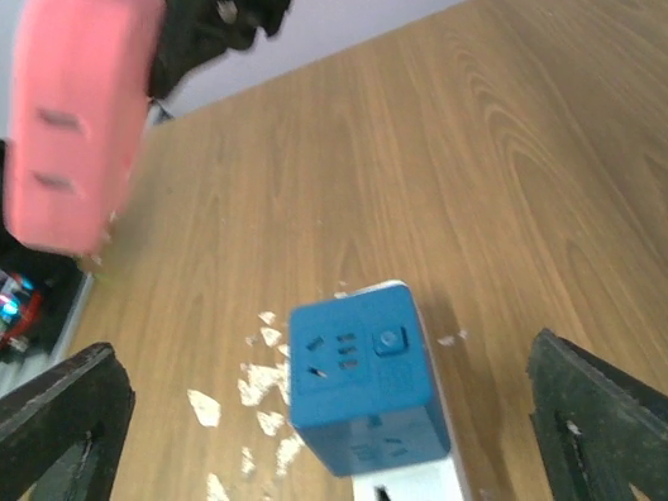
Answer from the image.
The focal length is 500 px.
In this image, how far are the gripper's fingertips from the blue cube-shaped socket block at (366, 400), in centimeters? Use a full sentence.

The gap between the jaw tips and the blue cube-shaped socket block at (366, 400) is about 11.1cm.

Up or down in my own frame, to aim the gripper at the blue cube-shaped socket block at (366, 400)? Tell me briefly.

It's down.

